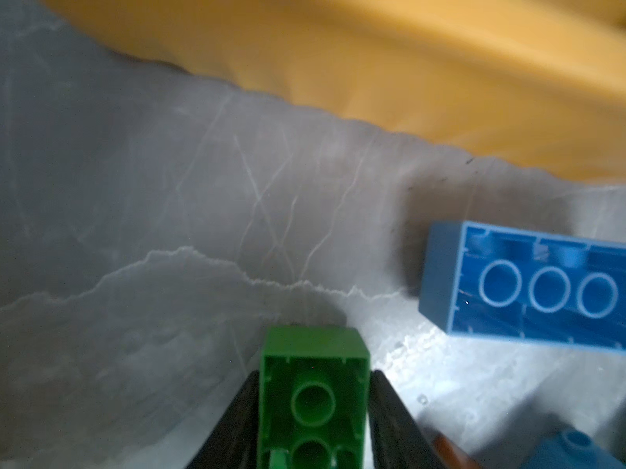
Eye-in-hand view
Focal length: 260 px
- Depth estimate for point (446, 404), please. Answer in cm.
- 10.2 cm, roughly.
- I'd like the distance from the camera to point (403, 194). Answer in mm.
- That's 96 mm.
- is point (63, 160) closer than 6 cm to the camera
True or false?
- False
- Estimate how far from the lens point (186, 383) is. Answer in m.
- Close to 0.097 m.
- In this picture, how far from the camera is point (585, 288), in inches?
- About 3.3 in from the camera.
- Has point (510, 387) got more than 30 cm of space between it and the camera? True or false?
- False
